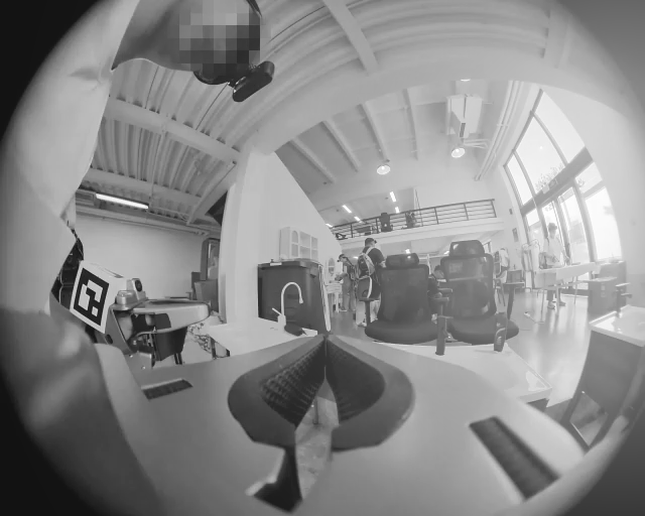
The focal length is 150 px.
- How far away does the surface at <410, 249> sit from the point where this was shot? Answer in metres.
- 6.57 m
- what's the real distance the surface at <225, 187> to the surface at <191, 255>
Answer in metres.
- 2.67 m
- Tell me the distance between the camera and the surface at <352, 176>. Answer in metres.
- 6.76 m
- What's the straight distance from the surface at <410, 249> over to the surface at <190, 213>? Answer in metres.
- 7.98 m
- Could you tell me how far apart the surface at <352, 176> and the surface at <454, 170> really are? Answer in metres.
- 4.58 m
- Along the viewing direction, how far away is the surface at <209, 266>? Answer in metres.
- 2.42 m
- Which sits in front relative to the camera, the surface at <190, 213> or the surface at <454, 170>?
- the surface at <190, 213>
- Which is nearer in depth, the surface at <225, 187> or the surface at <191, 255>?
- the surface at <225, 187>
